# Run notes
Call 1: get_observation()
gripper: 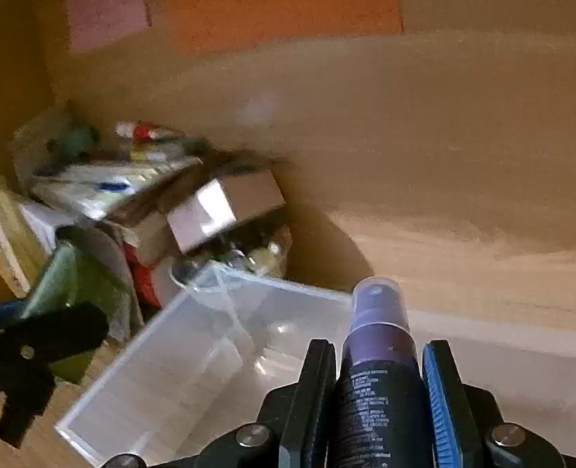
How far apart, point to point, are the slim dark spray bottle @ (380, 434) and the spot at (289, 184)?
approximately 0.302 meters

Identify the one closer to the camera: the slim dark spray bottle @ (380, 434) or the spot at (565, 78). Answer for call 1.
the slim dark spray bottle @ (380, 434)

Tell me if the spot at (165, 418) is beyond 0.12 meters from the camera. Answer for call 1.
yes

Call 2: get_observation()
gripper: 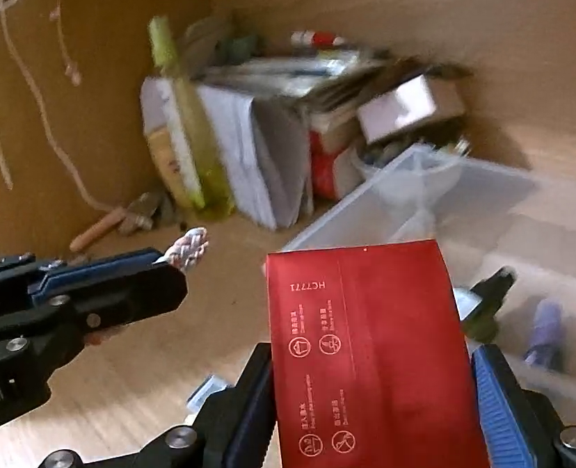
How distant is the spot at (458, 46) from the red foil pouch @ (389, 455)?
approximately 0.363 meters

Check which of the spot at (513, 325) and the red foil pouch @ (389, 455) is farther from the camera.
the spot at (513, 325)

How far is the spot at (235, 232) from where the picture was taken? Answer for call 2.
approximately 0.428 meters

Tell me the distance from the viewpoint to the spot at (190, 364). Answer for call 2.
approximately 0.298 meters

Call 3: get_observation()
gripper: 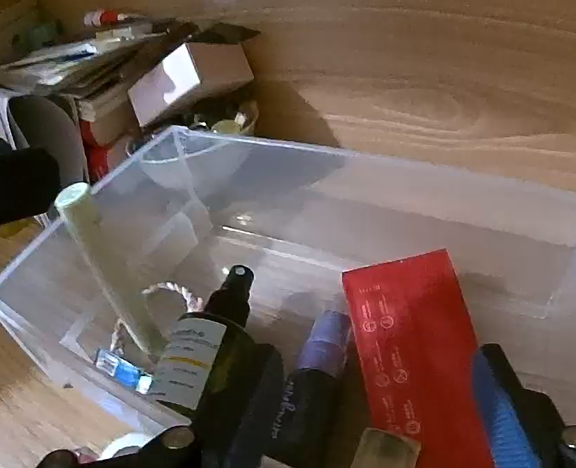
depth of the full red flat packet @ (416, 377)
approximately 0.173 meters

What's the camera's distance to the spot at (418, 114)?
approximately 0.294 meters

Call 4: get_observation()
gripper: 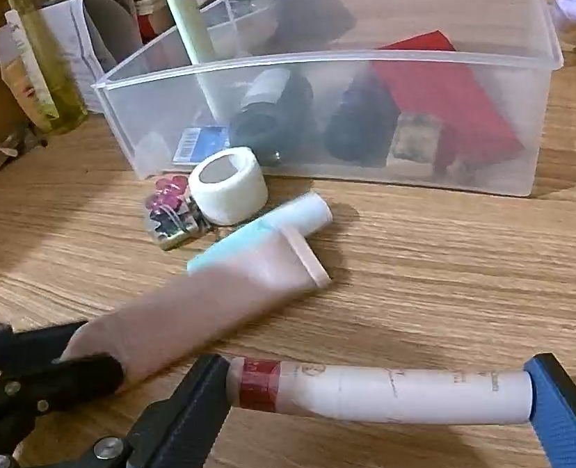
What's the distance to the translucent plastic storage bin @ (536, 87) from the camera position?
approximately 0.140 meters

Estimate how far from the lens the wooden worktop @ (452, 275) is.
approximately 0.165 meters

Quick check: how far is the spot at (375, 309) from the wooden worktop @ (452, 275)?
approximately 0.035 meters

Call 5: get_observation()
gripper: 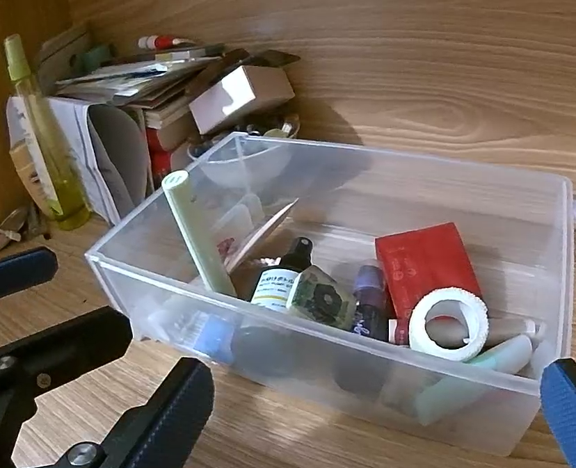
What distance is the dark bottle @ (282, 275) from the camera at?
approximately 0.246 meters

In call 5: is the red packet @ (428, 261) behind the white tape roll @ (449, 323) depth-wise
yes

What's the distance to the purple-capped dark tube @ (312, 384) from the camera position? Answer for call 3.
approximately 0.170 meters

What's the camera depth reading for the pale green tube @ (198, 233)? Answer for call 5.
approximately 0.237 meters

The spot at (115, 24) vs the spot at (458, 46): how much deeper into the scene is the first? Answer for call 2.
approximately 0.105 meters

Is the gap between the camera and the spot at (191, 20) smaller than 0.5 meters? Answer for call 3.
yes

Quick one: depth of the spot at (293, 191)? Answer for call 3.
approximately 0.251 meters

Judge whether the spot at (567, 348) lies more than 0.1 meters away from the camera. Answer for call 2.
yes

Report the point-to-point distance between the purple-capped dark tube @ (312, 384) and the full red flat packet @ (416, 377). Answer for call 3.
approximately 0.046 meters

